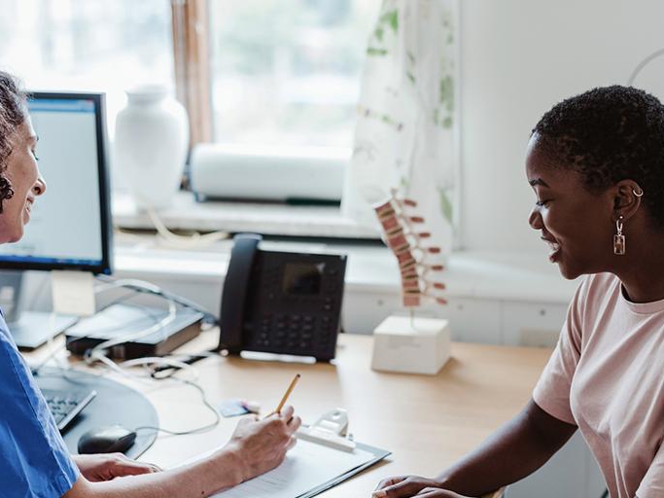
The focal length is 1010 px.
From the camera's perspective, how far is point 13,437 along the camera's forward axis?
1.12 m

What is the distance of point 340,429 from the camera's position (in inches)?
61.8

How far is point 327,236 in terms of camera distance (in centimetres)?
251

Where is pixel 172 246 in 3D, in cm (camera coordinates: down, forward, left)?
(-1, 251, 39)

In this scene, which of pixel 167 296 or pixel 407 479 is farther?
pixel 167 296

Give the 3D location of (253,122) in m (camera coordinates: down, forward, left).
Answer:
(-0.35, 2.77, 0.21)

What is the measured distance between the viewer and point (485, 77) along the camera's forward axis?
2.29 metres

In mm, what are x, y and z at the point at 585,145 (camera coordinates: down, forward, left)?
(-127, 1234, -311)

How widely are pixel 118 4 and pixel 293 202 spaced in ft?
2.48

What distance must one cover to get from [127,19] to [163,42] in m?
0.13

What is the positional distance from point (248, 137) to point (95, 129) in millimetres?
884

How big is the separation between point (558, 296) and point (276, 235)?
78cm

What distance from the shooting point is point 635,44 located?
2.17m

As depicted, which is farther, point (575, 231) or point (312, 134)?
point (312, 134)

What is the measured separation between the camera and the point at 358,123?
2257 millimetres

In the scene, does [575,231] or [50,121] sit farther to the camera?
[50,121]

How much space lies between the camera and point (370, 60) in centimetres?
224

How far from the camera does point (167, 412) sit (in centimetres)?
171

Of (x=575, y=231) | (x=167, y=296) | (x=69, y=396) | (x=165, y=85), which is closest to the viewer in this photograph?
(x=575, y=231)

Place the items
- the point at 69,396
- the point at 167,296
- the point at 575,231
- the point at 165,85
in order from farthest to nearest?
the point at 165,85
the point at 167,296
the point at 69,396
the point at 575,231

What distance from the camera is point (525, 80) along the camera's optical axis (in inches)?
89.1

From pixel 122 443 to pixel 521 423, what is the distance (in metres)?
0.60

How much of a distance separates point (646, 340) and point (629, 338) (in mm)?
29
